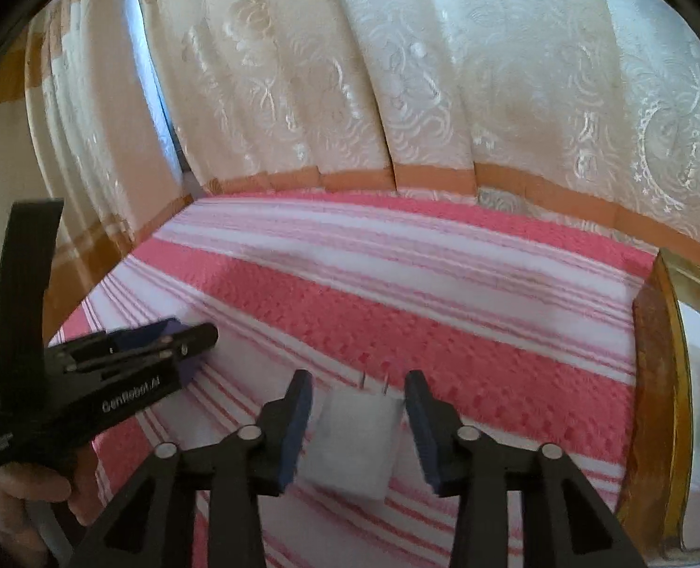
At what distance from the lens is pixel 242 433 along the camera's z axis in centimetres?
7.2

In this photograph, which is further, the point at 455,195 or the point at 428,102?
the point at 455,195

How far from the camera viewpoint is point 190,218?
418mm

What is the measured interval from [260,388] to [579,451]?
183mm

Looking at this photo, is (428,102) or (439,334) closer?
(439,334)

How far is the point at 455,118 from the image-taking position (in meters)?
0.22

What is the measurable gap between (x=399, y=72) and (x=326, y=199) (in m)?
0.18

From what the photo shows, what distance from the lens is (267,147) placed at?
1.152 feet

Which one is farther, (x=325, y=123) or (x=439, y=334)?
(x=325, y=123)

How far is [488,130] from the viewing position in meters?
0.23

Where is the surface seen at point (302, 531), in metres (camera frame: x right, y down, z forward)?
(-0.023, 0.111, 0.093)

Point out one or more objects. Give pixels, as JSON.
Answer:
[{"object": "cardboard box", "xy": [658, 392]}, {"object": "white plug adapter", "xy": [353, 444]}, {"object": "purple block", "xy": [186, 365]}]

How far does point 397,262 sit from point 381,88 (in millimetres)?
165

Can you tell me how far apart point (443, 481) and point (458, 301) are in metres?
0.14

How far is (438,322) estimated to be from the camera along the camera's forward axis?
0.17m

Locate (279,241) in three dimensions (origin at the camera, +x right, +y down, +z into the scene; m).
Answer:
(-0.072, -0.044, 0.286)

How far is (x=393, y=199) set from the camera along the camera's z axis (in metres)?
0.31

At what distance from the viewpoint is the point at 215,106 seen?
0.32 m
